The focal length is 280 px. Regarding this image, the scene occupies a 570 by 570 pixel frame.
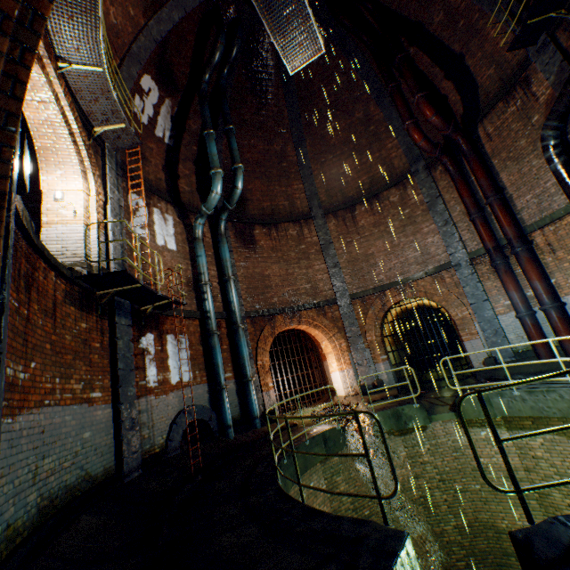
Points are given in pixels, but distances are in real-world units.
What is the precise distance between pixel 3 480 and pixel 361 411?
4.15m

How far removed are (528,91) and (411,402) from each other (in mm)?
11466

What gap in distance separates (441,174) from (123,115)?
12.8m

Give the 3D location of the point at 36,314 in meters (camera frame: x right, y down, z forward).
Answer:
(-3.92, 0.47, 4.48)

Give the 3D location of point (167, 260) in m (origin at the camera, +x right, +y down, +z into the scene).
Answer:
(-4.41, -0.92, 10.73)

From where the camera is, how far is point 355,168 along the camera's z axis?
15719mm

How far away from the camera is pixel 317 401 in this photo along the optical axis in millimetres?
15453

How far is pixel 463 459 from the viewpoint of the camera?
9.13 m

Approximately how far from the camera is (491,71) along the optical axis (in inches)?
425

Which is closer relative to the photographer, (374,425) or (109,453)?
(109,453)

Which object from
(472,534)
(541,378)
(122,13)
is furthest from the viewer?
(122,13)

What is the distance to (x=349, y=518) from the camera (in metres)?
3.57

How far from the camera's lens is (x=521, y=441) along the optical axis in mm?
8266

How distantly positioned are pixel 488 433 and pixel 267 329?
863 cm

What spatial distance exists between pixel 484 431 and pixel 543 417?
1.66 m

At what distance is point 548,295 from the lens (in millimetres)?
9594

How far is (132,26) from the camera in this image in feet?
32.7

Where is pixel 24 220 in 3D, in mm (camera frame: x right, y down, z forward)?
(-3678, -912, 4023)

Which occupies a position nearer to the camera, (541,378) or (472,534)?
(541,378)

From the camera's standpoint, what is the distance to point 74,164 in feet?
24.2

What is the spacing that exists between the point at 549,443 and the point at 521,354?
3783 millimetres

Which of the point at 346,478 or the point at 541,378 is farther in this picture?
the point at 346,478

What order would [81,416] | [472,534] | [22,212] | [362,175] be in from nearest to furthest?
[22,212], [81,416], [472,534], [362,175]
